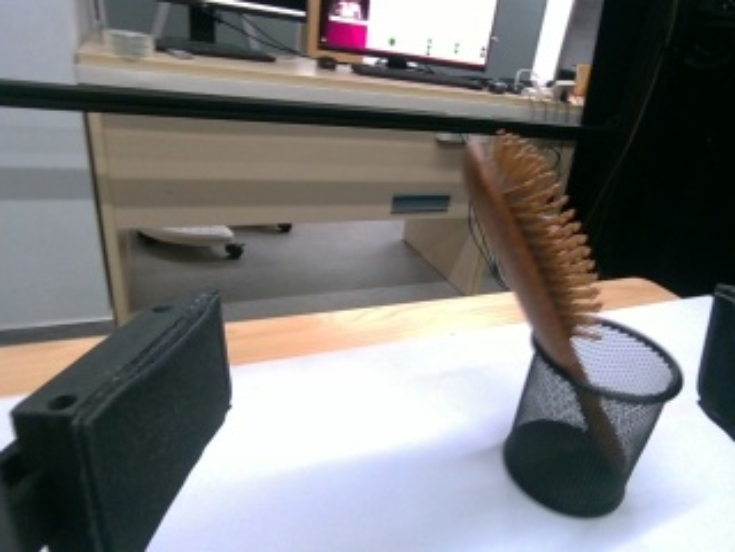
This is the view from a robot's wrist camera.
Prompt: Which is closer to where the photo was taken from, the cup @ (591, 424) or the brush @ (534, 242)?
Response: The brush sits closer.

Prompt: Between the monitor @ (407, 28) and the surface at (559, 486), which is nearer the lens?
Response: The surface at (559, 486) is closest.

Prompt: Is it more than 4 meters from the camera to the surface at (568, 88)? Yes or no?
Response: no

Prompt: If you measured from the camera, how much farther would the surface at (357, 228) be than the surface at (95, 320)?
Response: About 0.93 meters further away.

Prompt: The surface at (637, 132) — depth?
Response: It's about 1.33 meters away.

